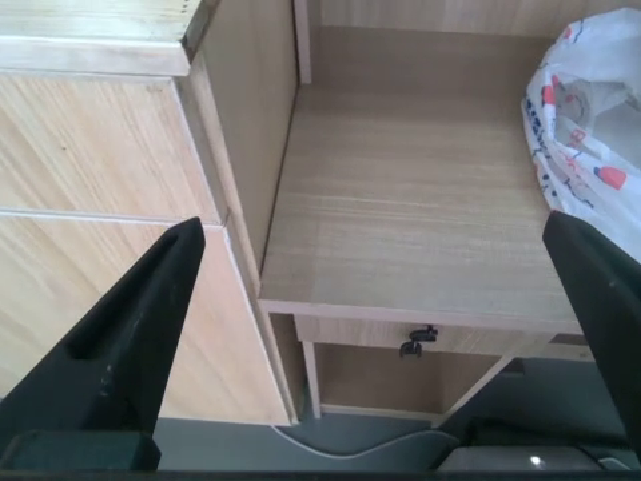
Determine whether pixel (576, 444) is located at a distance greater than 30 in from the camera.
=> yes
What depth does the camera see pixel (343, 398) at? Round it.
=> 37 in
Depth to pixel (54, 67), please. Round it.
=> 9 in
Next, the distance between pixel (580, 91) and the bag at (632, 134). Round it.
=> 3 in
For my depth test, please say which of pixel (580, 91) and pixel (505, 340) is the farther object.
=> pixel (580, 91)
Of pixel (194, 418) and pixel (636, 50), which has the smaller depth?
=> pixel (636, 50)
